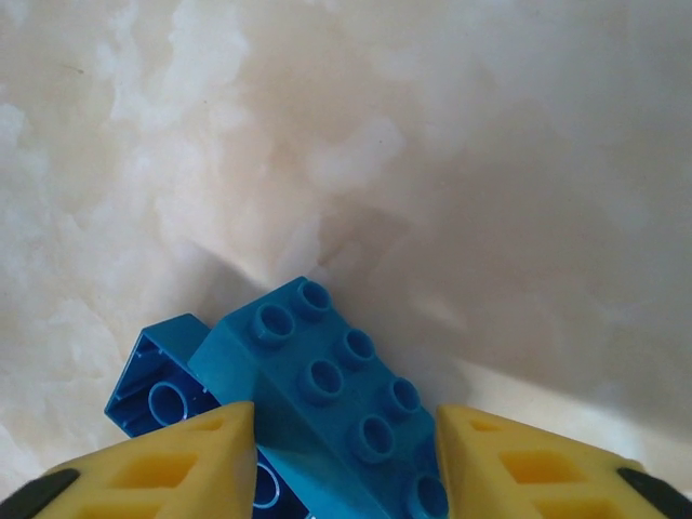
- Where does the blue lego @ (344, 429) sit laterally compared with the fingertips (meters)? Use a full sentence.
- I need to move sideways to line up with the blue lego @ (344, 429), and the move is 0.001m left.
